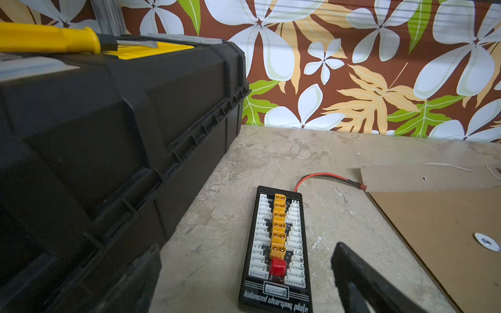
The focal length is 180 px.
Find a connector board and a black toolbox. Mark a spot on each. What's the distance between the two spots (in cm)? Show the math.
Connector board: at (275, 289), depth ~ 16.6 cm
Black toolbox: at (119, 134), depth ~ 11.5 cm
Difference in the image plane ~ 17.2 cm
Depth difference = 16.6 - 11.5 = 5.1 cm
Total distance = sqrt(difference in the image plane**2 + depth difference**2) = sqrt(17.2**2 + 5.1**2) = 17.9 cm
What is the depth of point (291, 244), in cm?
20.4
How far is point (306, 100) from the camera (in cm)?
48.4
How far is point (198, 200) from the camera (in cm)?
26.2
